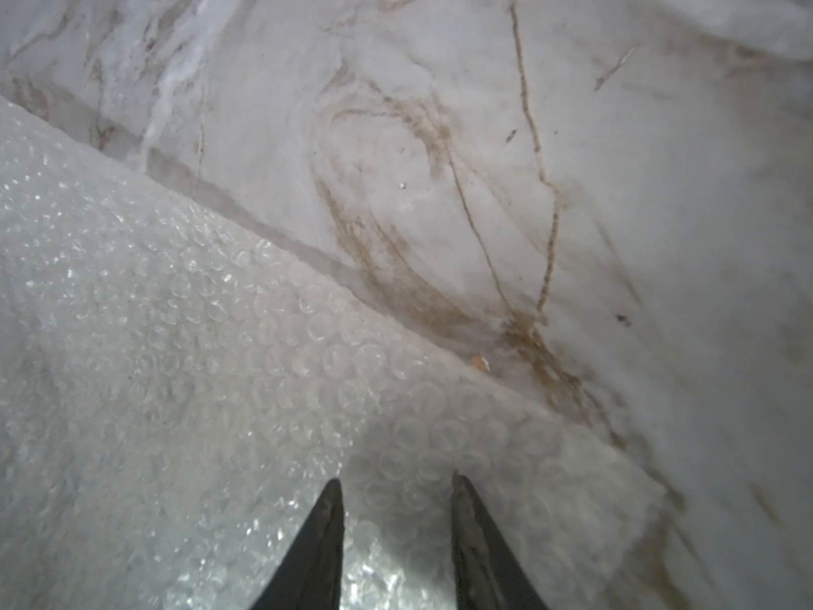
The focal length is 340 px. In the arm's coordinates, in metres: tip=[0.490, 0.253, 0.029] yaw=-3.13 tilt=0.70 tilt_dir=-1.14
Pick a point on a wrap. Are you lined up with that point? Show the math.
Wrap: pixel (155, 342)
Spot straight below the gripper: (407, 489)
Gap right in the image ≈ -0.109 m
Gap up in the image ≈ 0.042 m
Image right, in the arm's axes = (cos(yaw), sin(yaw)) = (cos(-3.13), sin(-3.13)) = (-1.000, -0.012)
Image up, in the arm's axes = (-sin(yaw), cos(yaw)) = (0.012, -1.000)
Move = gap right × image right + gap up × image up = -0.109 × (-1.000, -0.012) + 0.042 × (0.012, -1.000) = (0.110, -0.041) m
Target = tip + move = (0.490, 0.253) + (0.110, -0.041) = (0.600, 0.212) m
Distance to move = √(0.110² + (-0.041)²) = 0.117 m
Lined up (within 0.02 m)? 0.117 ≥ 0.02, so no
